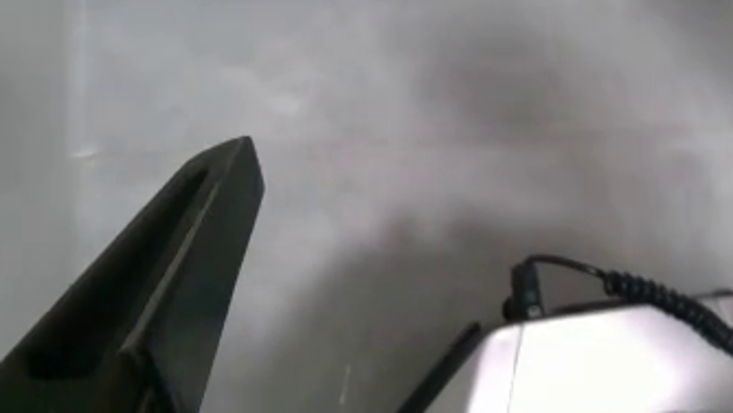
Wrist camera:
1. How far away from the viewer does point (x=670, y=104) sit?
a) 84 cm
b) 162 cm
a
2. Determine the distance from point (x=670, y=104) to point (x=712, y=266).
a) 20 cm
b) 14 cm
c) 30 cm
a
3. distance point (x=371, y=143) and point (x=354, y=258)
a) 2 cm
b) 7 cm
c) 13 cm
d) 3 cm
c
